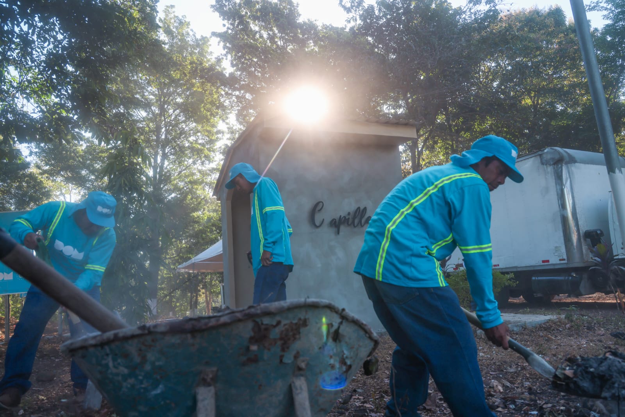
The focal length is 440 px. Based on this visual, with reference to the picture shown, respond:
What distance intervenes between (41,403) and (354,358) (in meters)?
3.34

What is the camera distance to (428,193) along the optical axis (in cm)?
251

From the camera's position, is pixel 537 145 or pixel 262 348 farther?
pixel 537 145

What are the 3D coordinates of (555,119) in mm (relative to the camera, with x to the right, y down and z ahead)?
(10236, -3766, 18547)

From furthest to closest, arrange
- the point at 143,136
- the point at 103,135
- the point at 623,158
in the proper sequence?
the point at 143,136
the point at 623,158
the point at 103,135

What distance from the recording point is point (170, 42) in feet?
89.8

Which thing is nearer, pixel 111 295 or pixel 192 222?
pixel 111 295

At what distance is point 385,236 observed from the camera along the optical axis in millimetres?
2521

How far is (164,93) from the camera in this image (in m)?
27.4

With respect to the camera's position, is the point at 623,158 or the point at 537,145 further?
the point at 537,145

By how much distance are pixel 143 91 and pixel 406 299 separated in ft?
91.7

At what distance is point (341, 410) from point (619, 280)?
880 centimetres

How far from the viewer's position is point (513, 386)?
384 cm

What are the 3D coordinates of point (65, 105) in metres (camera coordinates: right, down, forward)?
(-5.63, -2.34, 10.02)

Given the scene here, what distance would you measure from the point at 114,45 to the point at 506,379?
10.5 meters

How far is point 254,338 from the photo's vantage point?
60.7 inches

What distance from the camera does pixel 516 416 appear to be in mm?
3150

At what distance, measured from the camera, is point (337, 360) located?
1.83 metres

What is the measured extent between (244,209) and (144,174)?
2076mm

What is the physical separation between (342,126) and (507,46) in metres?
11.9

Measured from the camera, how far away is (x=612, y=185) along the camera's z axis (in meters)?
7.64

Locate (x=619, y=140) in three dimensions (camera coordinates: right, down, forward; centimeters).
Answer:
(1370, -302, 1967)

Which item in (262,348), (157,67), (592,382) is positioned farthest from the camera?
(157,67)
